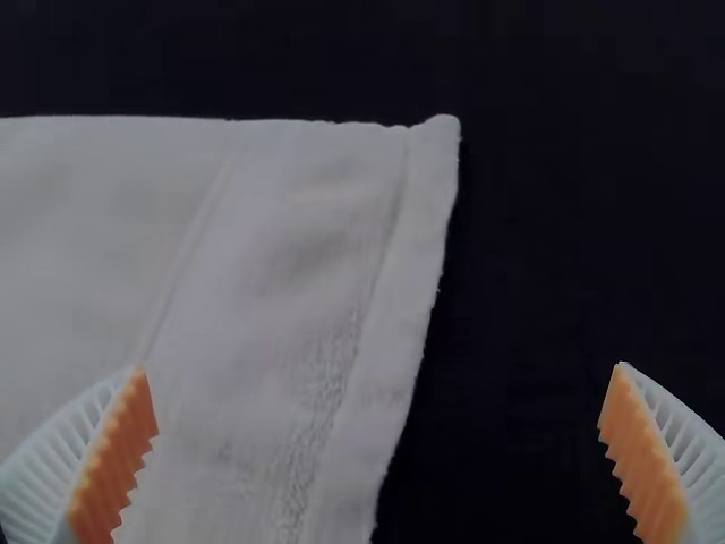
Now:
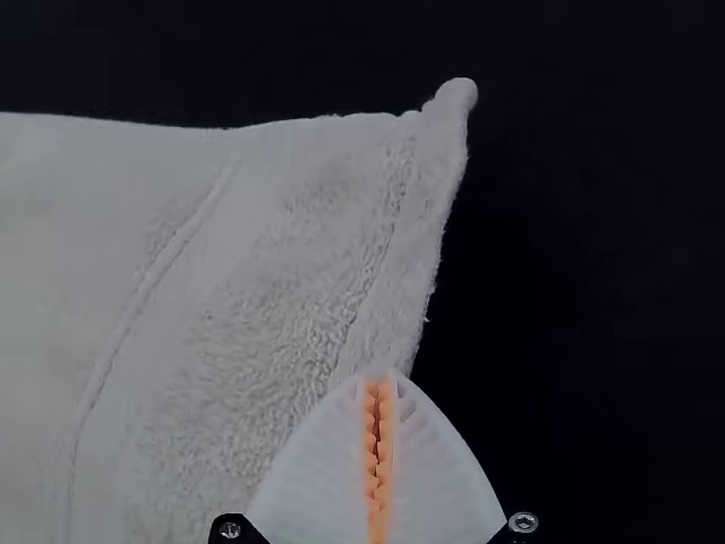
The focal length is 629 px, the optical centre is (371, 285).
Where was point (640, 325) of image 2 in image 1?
[591, 268]
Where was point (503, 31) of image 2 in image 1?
[461, 49]
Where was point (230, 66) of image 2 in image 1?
[220, 80]
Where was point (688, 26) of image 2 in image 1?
[622, 41]
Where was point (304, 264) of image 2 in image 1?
[300, 230]
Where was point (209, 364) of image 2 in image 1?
[218, 314]
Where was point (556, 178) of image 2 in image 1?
[511, 160]
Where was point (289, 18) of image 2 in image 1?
[271, 41]
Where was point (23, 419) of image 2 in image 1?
[32, 380]
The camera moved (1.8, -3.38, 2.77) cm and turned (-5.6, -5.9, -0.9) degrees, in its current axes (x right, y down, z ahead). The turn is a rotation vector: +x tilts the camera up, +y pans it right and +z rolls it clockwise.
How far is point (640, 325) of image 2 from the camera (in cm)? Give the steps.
Match in image 1: (591, 268)
Lens distortion: too large to triangulate
Estimated depth ≈ 15.5 cm
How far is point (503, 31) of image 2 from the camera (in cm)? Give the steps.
Match in image 1: (461, 49)
Lens distortion: too large to triangulate
Estimated depth ≈ 22.4 cm
